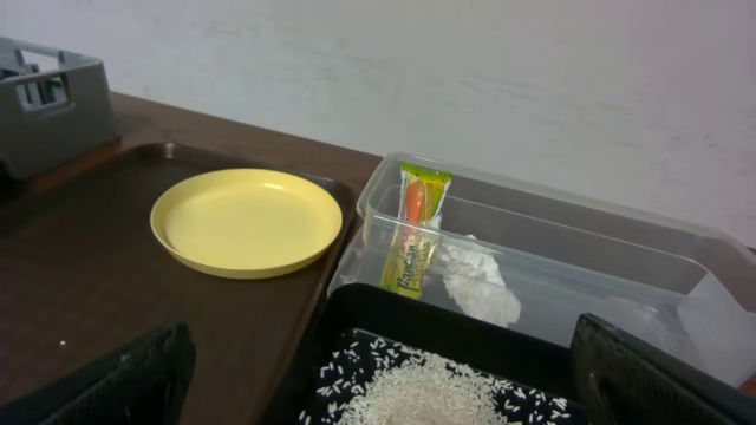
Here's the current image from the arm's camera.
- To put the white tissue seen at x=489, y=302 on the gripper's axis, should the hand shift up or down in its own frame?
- Down
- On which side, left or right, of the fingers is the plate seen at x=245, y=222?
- Left
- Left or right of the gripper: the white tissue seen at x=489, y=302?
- Right
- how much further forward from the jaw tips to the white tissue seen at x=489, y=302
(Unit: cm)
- ~19 centimeters
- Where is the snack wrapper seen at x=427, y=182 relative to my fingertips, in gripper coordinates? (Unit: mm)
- 46 millimeters to the right / 51 millimeters down / 258 millimeters forward
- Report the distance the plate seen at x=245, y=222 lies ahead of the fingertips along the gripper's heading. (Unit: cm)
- ~29 centimeters
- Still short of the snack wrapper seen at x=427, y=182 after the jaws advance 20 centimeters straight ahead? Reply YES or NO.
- YES
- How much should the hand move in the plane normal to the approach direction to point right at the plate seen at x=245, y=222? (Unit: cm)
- 14 centimeters to the left / 11 centimeters down
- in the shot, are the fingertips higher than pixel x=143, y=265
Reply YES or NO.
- NO
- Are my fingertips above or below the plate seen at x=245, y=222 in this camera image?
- Below
